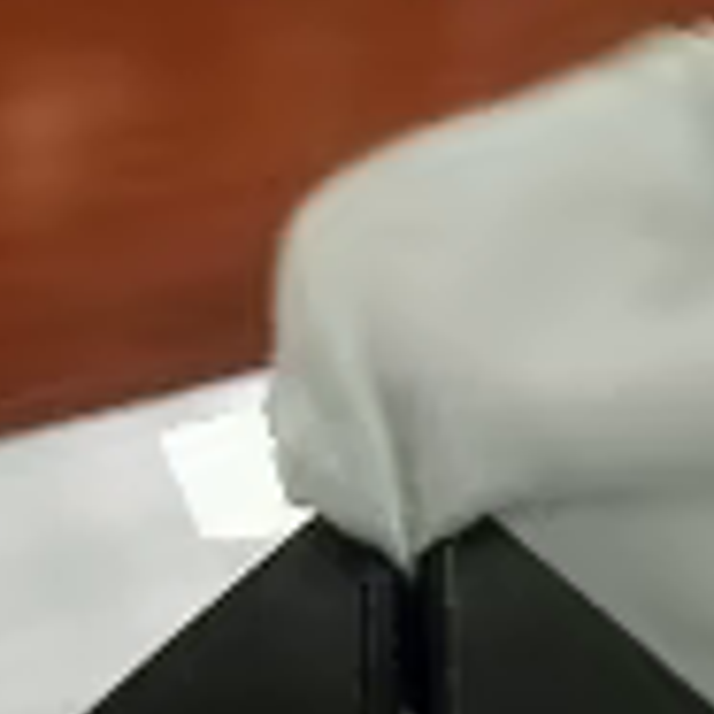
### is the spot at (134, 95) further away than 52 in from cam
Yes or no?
no

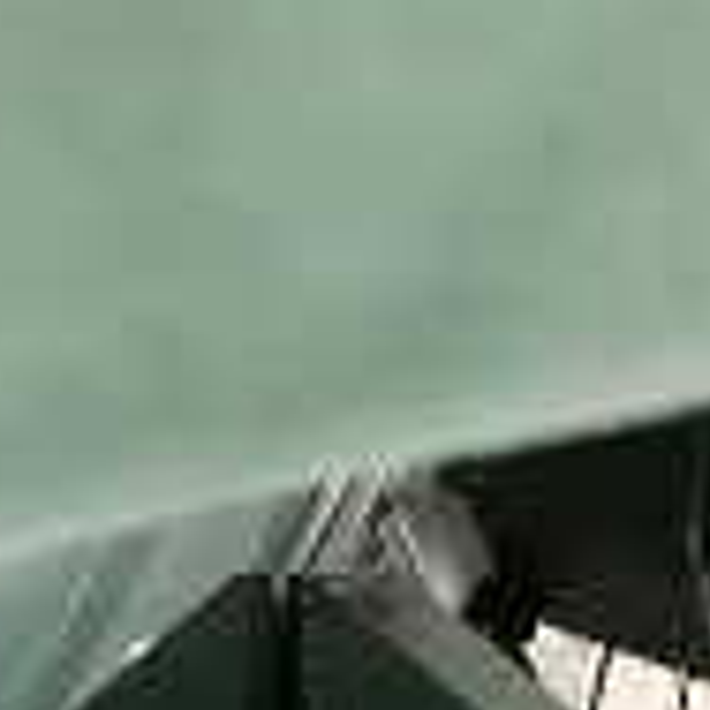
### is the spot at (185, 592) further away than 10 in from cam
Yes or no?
yes

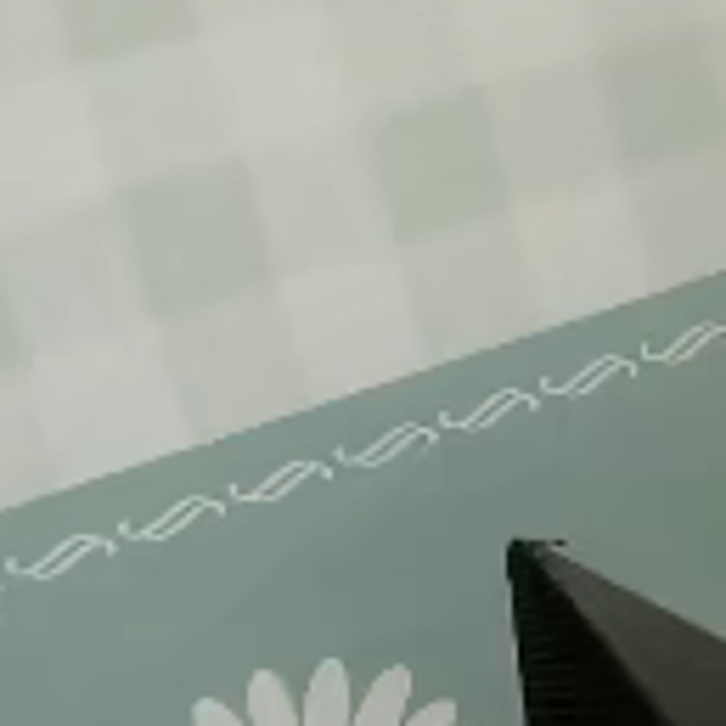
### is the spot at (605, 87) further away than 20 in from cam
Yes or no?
no

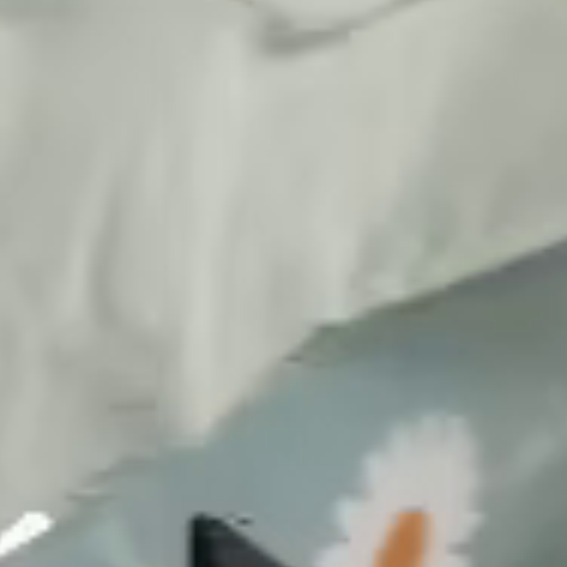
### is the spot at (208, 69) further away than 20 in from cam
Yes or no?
no

